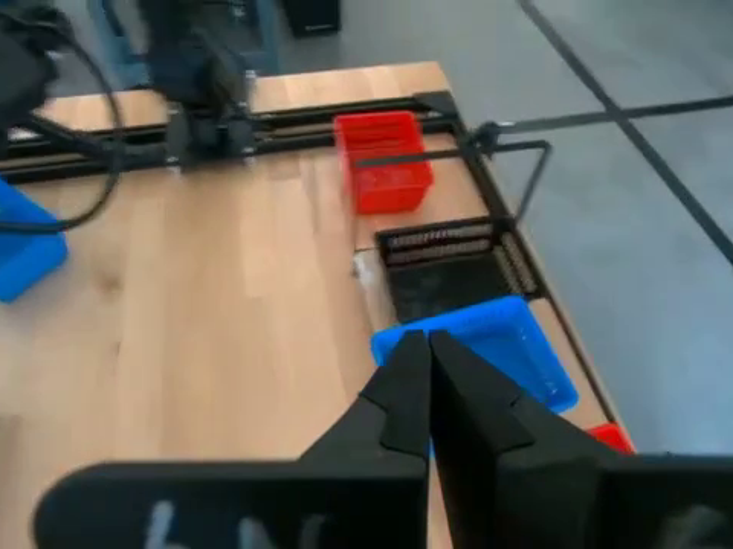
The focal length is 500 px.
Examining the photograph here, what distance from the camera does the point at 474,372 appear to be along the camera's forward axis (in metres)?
0.080

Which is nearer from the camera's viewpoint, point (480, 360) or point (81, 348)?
point (480, 360)

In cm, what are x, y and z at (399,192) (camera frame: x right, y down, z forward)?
(4.3, -10.7, 63.6)

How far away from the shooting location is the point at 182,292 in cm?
58.3

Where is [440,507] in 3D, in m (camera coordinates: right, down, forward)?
(0.066, 0.205, 0.429)

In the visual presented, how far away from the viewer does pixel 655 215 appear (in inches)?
67.27

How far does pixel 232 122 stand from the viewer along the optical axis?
694 millimetres

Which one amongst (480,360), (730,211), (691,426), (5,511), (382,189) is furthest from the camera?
(730,211)

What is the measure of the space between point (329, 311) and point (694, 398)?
4.013ft

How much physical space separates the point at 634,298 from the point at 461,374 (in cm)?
163.3

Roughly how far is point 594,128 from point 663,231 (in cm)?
55.5

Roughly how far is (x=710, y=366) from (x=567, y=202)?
68.6cm

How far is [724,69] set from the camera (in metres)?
2.282

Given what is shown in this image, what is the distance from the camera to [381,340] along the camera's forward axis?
43.3cm

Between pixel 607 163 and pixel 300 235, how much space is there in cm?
163.4

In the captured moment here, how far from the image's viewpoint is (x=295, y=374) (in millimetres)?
529

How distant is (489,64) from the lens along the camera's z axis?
2224 mm

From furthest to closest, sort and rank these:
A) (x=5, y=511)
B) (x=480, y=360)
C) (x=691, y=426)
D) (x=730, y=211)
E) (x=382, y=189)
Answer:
(x=730, y=211) → (x=691, y=426) → (x=382, y=189) → (x=5, y=511) → (x=480, y=360)

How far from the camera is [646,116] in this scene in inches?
80.47

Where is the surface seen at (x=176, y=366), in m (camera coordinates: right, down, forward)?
(-0.205, 0.100, 0.529)

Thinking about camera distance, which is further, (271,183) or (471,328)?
(271,183)

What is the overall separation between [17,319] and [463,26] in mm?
2409

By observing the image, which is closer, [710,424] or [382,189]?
[382,189]
